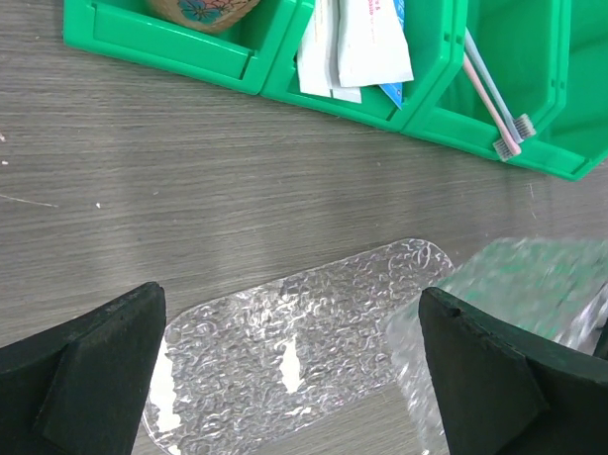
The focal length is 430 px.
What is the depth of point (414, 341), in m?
0.220
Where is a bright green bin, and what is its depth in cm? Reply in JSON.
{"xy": [113, 27], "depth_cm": 23.7}
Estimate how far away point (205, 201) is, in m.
0.304
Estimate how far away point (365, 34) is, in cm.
27.8
